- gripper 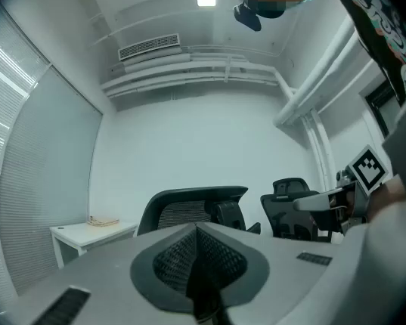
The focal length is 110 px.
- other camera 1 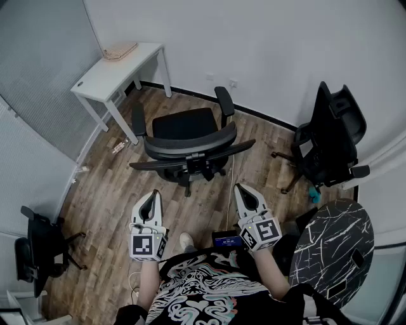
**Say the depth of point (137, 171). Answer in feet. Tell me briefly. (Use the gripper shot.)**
Roughly 4.5 feet from the viewpoint.

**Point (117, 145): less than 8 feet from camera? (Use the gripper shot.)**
yes

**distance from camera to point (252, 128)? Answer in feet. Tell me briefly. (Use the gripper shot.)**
Approximately 5.2 feet.

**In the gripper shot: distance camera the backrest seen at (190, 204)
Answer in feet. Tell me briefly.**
About 0.8 feet from the camera.

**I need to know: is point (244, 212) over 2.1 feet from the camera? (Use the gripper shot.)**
yes

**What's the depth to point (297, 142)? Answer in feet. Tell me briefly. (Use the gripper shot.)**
It's 5.1 feet away.

